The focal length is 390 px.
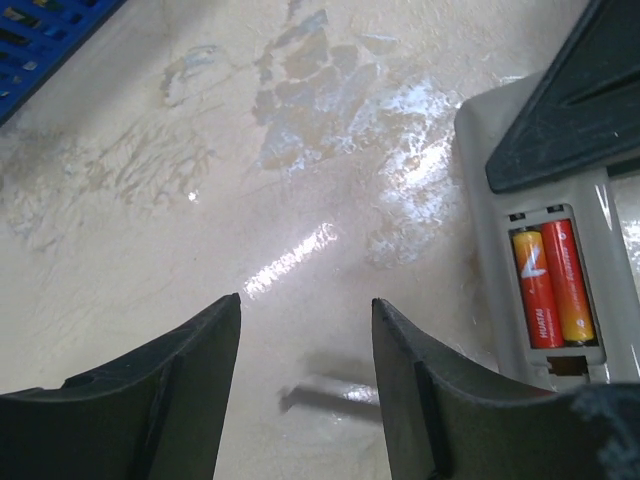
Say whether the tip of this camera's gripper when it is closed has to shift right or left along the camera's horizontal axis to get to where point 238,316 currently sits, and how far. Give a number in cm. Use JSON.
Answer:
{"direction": "left", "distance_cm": 2.4}

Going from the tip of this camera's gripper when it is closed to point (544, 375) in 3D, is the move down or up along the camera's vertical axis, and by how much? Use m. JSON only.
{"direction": "down", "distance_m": 0.023}

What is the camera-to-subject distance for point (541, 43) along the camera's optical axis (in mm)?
182

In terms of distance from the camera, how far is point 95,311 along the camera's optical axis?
0.863 feet

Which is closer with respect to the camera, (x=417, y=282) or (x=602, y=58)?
(x=602, y=58)

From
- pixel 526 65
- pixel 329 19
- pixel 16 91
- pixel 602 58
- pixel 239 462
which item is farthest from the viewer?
pixel 16 91

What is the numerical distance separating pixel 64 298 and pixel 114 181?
9.2 cm

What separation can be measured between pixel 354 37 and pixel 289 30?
38 mm

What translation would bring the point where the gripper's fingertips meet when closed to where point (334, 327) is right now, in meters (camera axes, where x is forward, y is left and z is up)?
(0.068, -0.013, -0.022)

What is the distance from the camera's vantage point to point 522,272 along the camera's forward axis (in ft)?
0.470

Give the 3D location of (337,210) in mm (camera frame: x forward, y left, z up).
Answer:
(213, -6, 18)

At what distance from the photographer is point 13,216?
28.1 centimetres

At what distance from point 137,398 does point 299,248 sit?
157mm

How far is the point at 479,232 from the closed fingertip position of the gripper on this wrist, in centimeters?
7.6

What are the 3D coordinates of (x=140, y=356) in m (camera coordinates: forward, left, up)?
(0.088, 0.042, -0.026)

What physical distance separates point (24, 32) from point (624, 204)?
1.085 feet

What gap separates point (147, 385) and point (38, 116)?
0.286 m

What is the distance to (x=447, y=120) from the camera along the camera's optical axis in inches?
7.67

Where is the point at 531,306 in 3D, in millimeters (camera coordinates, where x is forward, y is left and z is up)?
(140, -74, -23)

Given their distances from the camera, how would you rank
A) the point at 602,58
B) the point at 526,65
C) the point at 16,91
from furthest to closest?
the point at 16,91, the point at 526,65, the point at 602,58

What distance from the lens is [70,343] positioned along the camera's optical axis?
10.66 inches

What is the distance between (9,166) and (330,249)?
0.249 metres

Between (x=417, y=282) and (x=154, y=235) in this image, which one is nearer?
(x=417, y=282)

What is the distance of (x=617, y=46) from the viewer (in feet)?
0.399

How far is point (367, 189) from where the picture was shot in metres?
0.208

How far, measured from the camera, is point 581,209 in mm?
133

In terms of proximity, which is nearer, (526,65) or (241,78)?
(526,65)
